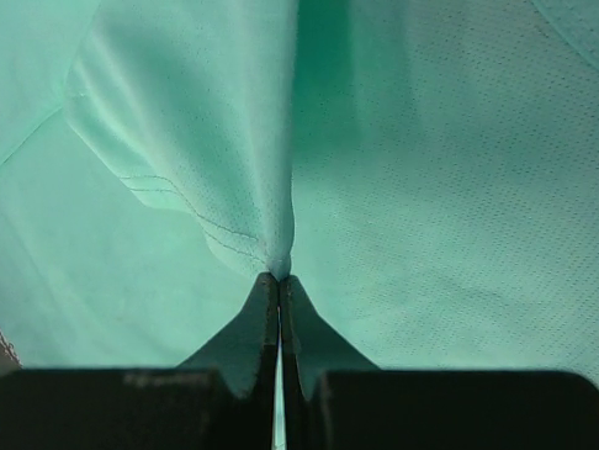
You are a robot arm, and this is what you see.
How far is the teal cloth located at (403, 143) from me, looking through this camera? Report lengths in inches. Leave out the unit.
6.7

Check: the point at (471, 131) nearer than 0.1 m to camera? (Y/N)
N

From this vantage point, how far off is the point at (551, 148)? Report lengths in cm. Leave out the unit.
14.5

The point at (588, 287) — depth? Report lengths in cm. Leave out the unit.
15.8

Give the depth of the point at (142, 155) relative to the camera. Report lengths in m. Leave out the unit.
0.214

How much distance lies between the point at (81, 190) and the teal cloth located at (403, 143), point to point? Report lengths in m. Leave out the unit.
0.212

